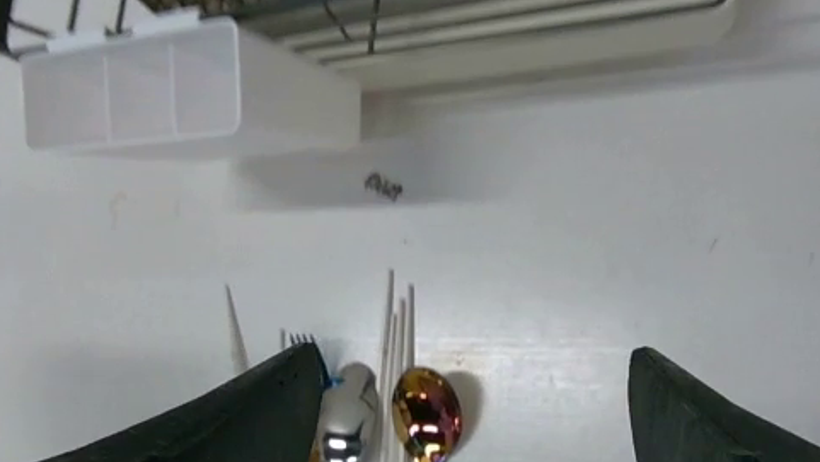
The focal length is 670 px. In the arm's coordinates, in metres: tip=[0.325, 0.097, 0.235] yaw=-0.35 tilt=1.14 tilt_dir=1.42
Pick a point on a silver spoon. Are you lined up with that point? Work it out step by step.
Silver spoon: at (352, 403)
Spot straight below the gripper: (651, 400)
Error right in the image: about -0.177 m
Error up in the image: about -0.001 m
Image right, in the arm's axes = (cos(yaw), sin(yaw)) = (cos(-0.35), sin(-0.35)) = (0.939, -0.343)
Image up, in the arm's axes = (-sin(yaw), cos(yaw)) = (0.343, 0.939)
Move = error right * image right + error up * image up = -0.177 * (0.939, -0.343) + (-0.001) * (0.343, 0.939) = (-0.167, 0.060) m
New position = tip + move = (0.325, 0.097) + (-0.167, 0.060) = (0.158, 0.157) m
Distance to move = sqrt((-0.167)^2 + 0.060^2) = 0.177 m
Lined up (within 0.02 m)? 0.177 >= 0.02, so no
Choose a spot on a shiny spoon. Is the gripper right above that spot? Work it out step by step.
Shiny spoon: at (423, 403)
Spot straight below the gripper: (651, 400)
Error right in the image: about -0.116 m
Error up in the image: about -0.002 m
Image right, in the arm's axes = (cos(yaw), sin(yaw)) = (cos(-0.35), sin(-0.35)) = (0.939, -0.343)
Image up, in the arm's axes = (-sin(yaw), cos(yaw)) = (0.343, 0.939)
Move = error right * image right + error up * image up = -0.116 * (0.939, -0.343) + (-0.002) * (0.343, 0.939) = (-0.110, 0.038) m
New position = tip + move = (0.325, 0.097) + (-0.110, 0.038) = (0.215, 0.135) m
Distance to move = sqrt((-0.110)^2 + 0.038^2) = 0.116 m
Lined up (within 0.02 m)? 0.116 >= 0.02, so no
